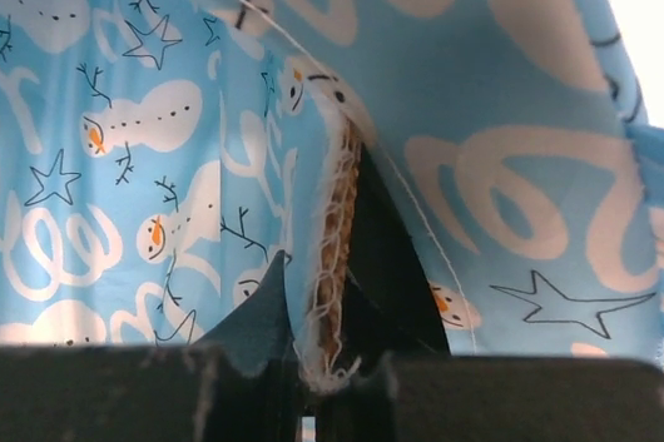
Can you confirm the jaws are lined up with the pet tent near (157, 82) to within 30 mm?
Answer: No.
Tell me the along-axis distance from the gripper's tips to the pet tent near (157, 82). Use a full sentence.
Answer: Measured along the approach axis, the fingertips are short of the pet tent near (157, 82) by 9.8 cm.
